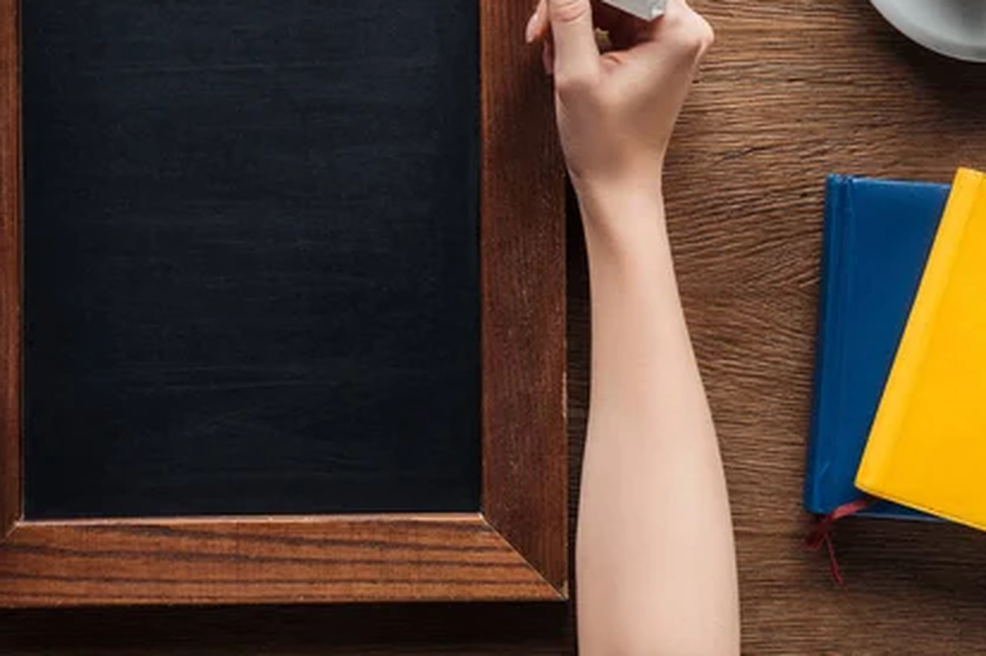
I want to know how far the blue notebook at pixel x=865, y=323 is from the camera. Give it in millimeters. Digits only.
932

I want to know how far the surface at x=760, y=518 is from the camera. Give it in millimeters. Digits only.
948

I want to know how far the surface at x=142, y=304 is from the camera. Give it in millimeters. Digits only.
916

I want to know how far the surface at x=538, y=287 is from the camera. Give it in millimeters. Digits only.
913

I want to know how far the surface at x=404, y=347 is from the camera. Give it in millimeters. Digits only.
919

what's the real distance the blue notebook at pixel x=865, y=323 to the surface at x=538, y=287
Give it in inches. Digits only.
5.9

